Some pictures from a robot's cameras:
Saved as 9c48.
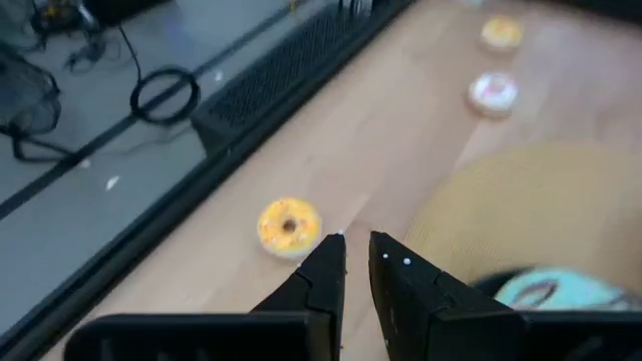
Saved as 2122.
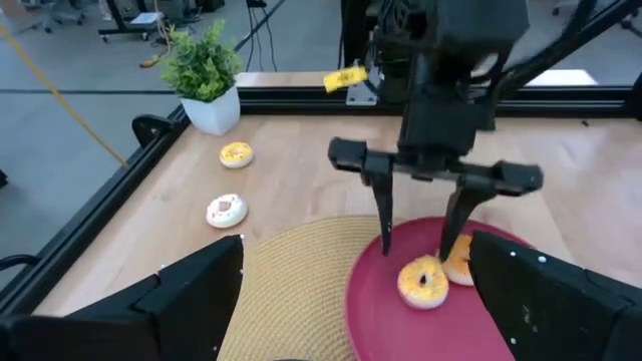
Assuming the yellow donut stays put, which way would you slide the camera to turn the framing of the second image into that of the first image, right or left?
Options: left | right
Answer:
right
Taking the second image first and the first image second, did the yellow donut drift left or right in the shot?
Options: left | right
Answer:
left
